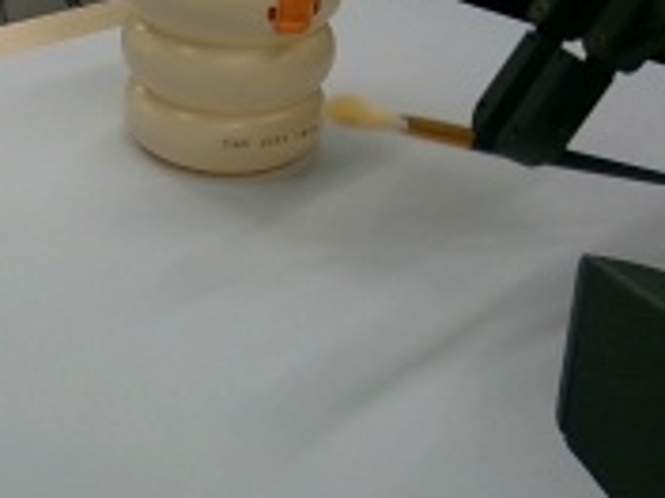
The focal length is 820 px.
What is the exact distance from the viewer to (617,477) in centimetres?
9.6

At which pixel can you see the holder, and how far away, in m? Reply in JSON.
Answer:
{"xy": [236, 43], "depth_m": 0.349}

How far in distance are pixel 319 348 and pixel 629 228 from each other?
180mm

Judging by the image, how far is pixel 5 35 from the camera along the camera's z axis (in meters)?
0.559

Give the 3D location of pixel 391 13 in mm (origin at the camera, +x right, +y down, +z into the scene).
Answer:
(41, -177, 629)

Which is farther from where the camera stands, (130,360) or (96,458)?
(130,360)

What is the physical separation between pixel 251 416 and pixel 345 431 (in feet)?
0.101

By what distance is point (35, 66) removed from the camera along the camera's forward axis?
0.476m

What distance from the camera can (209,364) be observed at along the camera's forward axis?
28.5cm

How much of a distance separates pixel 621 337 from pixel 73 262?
0.863 ft

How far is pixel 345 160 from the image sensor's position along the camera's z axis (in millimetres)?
423

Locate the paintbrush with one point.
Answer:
[402,130]

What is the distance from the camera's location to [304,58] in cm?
36.7

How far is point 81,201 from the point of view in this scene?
0.360 metres

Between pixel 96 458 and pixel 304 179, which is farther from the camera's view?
pixel 304 179

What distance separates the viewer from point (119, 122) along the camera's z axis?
42.7 centimetres

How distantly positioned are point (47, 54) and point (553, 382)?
359 mm

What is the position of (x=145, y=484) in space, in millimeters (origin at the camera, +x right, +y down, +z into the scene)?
(-56, 70, 238)

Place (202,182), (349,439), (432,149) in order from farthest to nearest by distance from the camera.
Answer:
1. (432,149)
2. (202,182)
3. (349,439)
